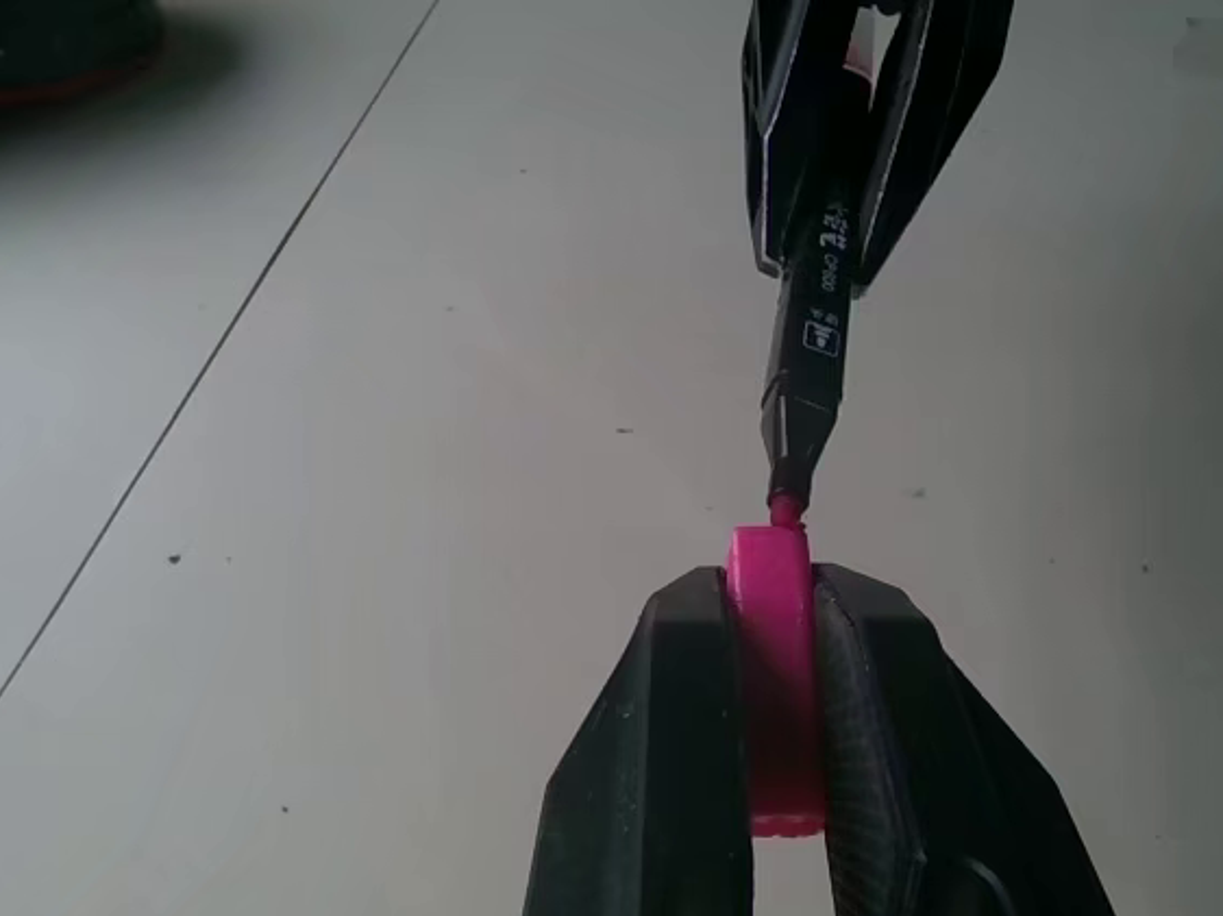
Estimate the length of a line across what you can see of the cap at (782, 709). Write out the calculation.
Actual size ≈ 3.2 cm
Edges: (763, 527), (796, 834)
Apparent size = √((796 − 763)² + (834 − 527)²) = 309 px
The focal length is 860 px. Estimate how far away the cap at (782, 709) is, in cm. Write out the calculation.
Depth = focal length × actual size / apparent size = 860 × 3.2 / 309 = 8.9 cm
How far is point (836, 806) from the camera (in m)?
0.079
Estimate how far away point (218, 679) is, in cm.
17.5
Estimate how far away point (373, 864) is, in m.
0.154
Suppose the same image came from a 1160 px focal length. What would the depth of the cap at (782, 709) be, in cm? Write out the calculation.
Depth = focal length × actual size / apparent size = 1160 × 3.2 / 309 = 12.0 cm
